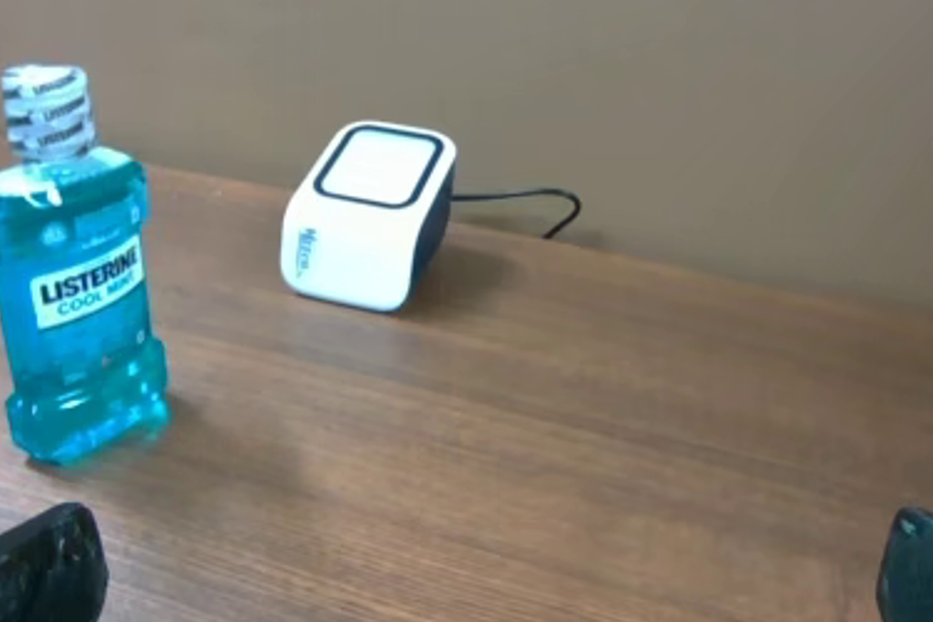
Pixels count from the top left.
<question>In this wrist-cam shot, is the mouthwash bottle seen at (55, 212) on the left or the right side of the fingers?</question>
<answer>left</answer>
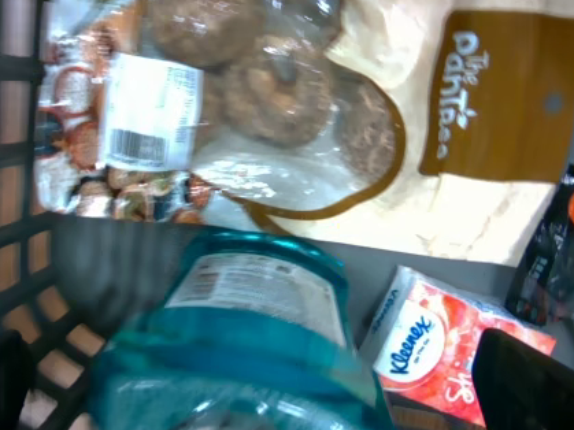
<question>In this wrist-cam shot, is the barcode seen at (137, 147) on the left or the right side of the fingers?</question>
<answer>left</answer>
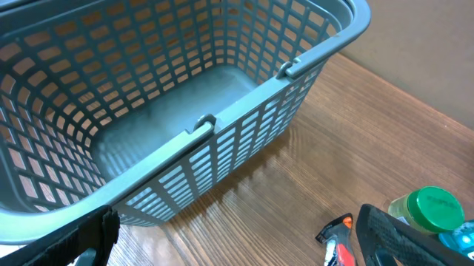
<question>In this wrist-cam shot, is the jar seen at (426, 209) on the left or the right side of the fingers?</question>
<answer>right</answer>
